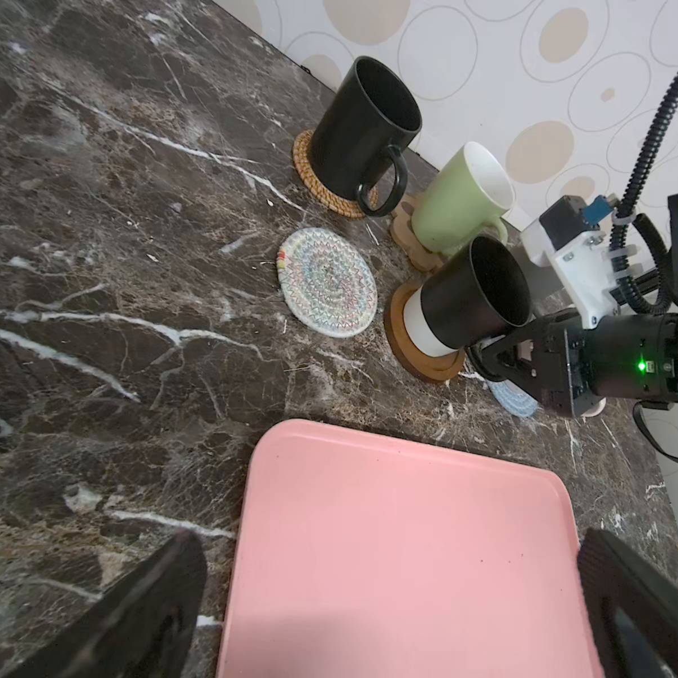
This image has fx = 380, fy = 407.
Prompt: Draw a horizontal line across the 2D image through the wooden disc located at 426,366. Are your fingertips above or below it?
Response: below

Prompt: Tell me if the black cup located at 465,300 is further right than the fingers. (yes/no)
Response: yes

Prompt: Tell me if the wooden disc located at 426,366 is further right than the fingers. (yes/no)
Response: yes

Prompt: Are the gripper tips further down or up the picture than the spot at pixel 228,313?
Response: down

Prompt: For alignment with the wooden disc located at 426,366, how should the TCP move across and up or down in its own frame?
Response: 0.039 m to the right, 0.110 m down

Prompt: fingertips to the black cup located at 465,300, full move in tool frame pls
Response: 0.067 m to the right, 0.031 m down, 0.245 m forward

